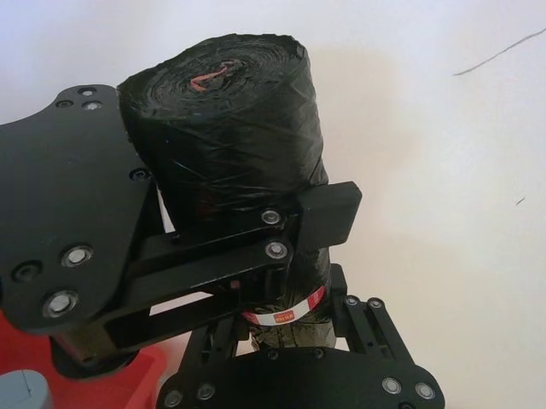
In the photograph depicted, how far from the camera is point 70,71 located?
0.724ft

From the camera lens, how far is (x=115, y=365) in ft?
0.242

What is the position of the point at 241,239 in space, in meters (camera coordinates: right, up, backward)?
(-0.009, -0.009, -0.087)

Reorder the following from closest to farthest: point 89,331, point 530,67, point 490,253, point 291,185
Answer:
1. point 89,331
2. point 291,185
3. point 530,67
4. point 490,253

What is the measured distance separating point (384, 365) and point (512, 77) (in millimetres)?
154

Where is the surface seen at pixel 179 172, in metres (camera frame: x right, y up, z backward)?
(-0.024, 0.008, -0.083)

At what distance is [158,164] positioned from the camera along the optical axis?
8.3 cm

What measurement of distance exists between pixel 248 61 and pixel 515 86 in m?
0.152

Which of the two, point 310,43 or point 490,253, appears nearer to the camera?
point 310,43

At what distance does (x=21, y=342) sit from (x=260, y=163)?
1.263 feet

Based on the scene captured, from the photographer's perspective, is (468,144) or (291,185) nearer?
(291,185)

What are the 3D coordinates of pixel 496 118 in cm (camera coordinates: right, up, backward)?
(11.7, 4.6, -17.6)

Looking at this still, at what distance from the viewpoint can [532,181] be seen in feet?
0.617

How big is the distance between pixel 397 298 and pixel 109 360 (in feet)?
0.720

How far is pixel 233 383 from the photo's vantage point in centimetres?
10.0

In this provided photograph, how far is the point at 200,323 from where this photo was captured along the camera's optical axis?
0.282ft

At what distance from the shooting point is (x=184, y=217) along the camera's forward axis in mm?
95

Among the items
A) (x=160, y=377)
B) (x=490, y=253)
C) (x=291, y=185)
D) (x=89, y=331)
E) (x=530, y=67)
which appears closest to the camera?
(x=89, y=331)

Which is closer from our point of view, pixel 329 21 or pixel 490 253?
pixel 329 21

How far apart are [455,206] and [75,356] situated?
0.209 m

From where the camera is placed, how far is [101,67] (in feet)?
0.704

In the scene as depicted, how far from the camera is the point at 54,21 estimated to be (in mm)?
207

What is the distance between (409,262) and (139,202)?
0.197m
